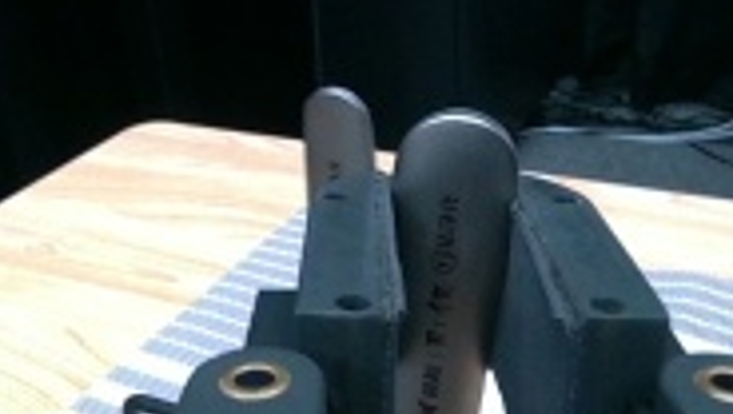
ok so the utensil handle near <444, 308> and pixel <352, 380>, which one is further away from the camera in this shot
the utensil handle near <444, 308>
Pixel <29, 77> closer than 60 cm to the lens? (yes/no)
no
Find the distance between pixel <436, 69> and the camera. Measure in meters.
1.585 m
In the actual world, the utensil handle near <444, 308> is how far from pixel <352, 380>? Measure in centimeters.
2.7 cm
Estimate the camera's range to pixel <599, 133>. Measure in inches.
79.1 in
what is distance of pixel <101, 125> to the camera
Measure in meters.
1.567 m
